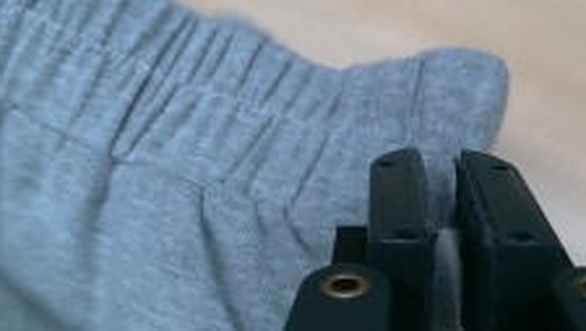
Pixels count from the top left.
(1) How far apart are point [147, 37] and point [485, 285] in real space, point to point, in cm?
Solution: ~14 centimetres
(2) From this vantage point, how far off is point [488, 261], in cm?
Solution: ~8 centimetres
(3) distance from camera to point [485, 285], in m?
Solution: ~0.08 metres
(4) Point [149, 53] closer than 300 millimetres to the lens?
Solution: yes
